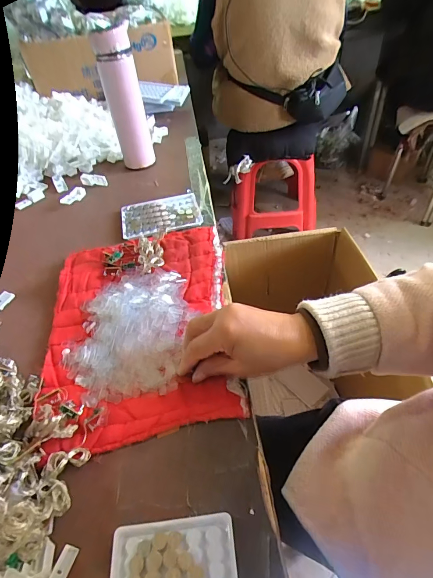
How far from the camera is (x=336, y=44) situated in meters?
1.137

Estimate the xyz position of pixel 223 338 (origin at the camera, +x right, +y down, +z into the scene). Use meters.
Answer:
(0.006, 0.046, 0.318)

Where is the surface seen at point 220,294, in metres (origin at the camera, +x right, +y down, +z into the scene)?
(0.005, 0.008, 0.444)

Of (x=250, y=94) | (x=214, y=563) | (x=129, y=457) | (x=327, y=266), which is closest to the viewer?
(x=214, y=563)

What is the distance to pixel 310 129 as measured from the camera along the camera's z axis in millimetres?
1272

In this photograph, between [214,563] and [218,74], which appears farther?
[218,74]

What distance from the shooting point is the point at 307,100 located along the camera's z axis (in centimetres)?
113.3

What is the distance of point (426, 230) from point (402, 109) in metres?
0.540

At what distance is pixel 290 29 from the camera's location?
1.034 meters

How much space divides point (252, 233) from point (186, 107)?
789 millimetres

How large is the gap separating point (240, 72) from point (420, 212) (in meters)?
1.117

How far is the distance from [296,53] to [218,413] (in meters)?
1.170

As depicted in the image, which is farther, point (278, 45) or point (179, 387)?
point (278, 45)

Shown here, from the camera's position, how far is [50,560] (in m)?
0.265

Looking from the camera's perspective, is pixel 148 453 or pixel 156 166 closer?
pixel 148 453

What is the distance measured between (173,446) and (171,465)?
1.7 centimetres

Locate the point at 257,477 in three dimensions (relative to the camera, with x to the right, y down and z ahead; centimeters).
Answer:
(3.6, 16.4, 30.1)

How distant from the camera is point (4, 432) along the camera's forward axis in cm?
30.2

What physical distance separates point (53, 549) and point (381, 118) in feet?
7.209

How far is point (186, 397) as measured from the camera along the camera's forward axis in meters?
0.349

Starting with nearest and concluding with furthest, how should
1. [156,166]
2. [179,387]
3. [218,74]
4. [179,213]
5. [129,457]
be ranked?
[129,457] → [179,387] → [179,213] → [156,166] → [218,74]

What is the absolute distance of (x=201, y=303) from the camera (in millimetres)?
433

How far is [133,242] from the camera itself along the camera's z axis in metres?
0.537
